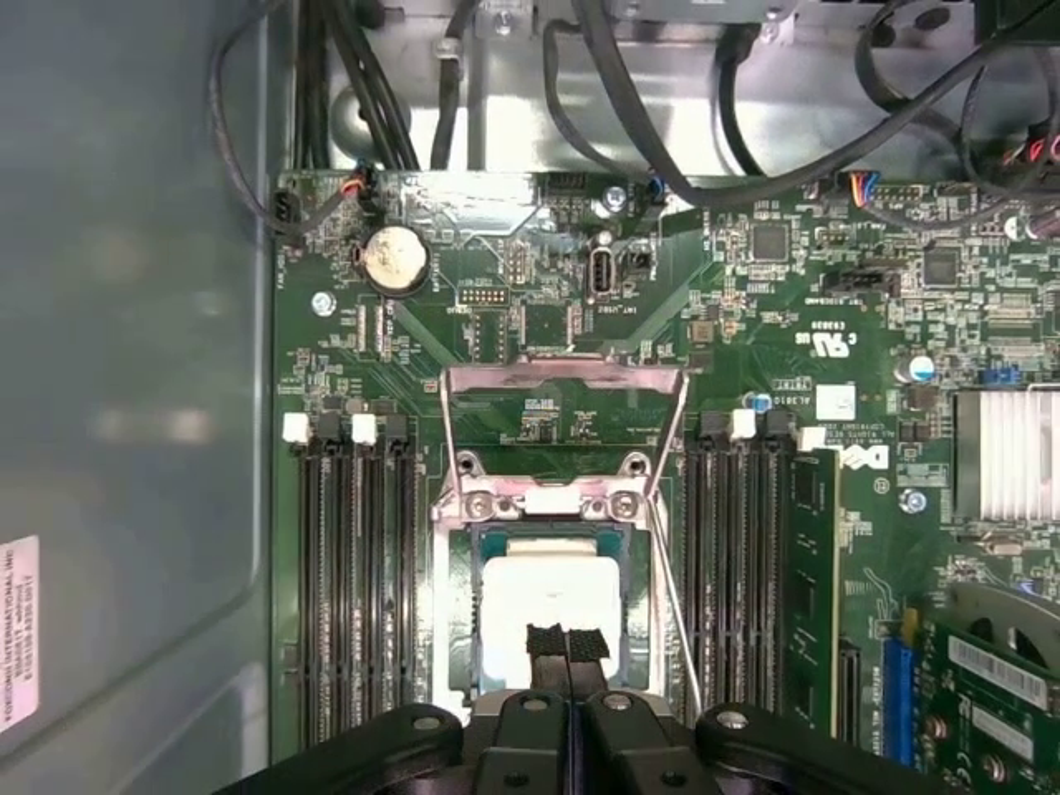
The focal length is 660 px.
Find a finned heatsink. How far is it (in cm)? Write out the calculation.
Position in the image: (1006, 429)
Edge pixels: (1007, 391), (1007, 519)
Apparent size = 519 - 391 = 128 px
Real size ≈ 4.1 cm
Distance = focal length × real size / apparent size = 660 × 4.1 / 128 = 21.1 cm
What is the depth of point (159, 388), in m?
0.150
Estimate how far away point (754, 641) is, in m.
0.214
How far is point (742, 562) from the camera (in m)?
0.215
